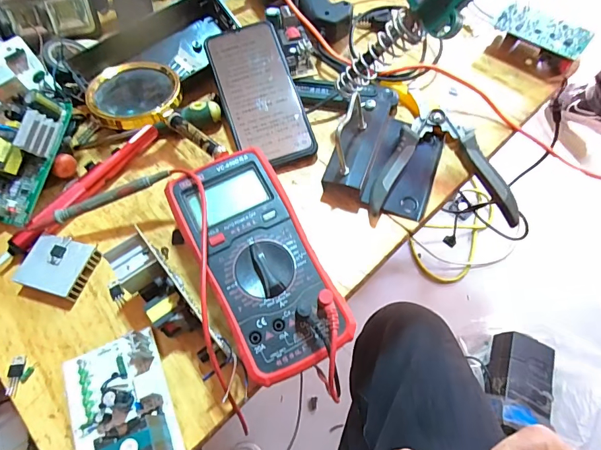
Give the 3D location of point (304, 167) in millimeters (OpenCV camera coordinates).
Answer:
(4, -58, 388)

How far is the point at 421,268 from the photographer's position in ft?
2.964

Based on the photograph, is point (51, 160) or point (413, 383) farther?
point (413, 383)

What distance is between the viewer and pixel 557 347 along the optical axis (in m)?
0.777

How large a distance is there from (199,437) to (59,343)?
0.468 feet

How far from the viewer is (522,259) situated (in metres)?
0.887

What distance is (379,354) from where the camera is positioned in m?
0.468

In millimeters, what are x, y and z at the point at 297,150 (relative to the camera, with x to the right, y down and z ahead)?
(-3, -74, 381)

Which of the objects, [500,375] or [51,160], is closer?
[51,160]

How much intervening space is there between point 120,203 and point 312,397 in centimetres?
59.2

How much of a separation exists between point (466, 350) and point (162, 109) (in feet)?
2.532

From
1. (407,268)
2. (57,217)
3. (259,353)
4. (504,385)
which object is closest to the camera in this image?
(259,353)

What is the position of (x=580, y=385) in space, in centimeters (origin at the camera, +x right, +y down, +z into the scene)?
(53.2, 30.5, 72.5)

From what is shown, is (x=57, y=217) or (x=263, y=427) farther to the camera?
(x=263, y=427)

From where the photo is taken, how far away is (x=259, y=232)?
0.306 m

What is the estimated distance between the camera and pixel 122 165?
1.279 feet

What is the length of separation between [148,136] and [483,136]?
355 mm

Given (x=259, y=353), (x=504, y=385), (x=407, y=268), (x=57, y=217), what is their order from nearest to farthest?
(x=259, y=353), (x=57, y=217), (x=504, y=385), (x=407, y=268)

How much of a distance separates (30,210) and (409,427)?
1.440 feet

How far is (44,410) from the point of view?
0.294 meters

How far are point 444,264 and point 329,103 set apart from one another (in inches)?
25.09

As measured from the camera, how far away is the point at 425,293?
2.872ft

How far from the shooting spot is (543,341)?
0.791m
